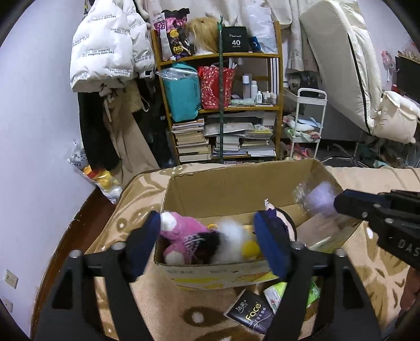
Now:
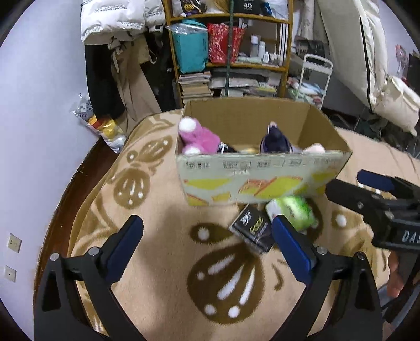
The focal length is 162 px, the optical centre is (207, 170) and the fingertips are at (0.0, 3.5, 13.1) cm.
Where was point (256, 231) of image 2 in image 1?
[253, 316]
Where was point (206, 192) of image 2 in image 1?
[196, 284]
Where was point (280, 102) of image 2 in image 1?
[278, 164]
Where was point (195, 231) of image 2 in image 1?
[188, 315]
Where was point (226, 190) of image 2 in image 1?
[218, 282]
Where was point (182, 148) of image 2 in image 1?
[163, 250]
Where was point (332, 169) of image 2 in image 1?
[338, 242]
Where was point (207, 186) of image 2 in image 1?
[196, 281]
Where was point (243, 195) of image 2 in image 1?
[238, 283]
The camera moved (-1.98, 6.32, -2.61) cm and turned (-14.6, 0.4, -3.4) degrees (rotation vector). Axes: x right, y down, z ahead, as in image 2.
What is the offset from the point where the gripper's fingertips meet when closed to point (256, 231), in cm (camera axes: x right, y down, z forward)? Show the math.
Same point in image 1: (253, 316)
Lens distortion: too large to triangulate
Depth by eye ≈ 19.8 cm
Right of the camera ≈ 6.5 cm
Down from the camera ≈ 8.0 cm
From the fingertips = (right, down, depth) - fingertips = (6.5, 8.0, 19.8) - (0.0, 3.5, 13.1) = (6.5, 4.5, 6.7) cm
If I closed now, would that point be between the fingertips? no
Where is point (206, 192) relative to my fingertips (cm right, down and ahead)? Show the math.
Same point in image 1: (196, 284)
Lens distortion: too large to triangulate
Depth by eye ≈ 21.6 cm
Right of the camera = (x - centre x) * depth / focal length = (206 - 207) * 21.6 / 162 = -0.1 cm
Down from the camera = (y - centre y) * depth / focal length = (192 - 170) * 21.6 / 162 = 2.9 cm
From the fingertips = (right, down, depth) - fingertips = (-0.1, 2.9, 21.6) - (0.0, 3.5, 13.1) = (-0.1, -0.6, 8.5) cm
If I closed now, would that point be between the fingertips? no
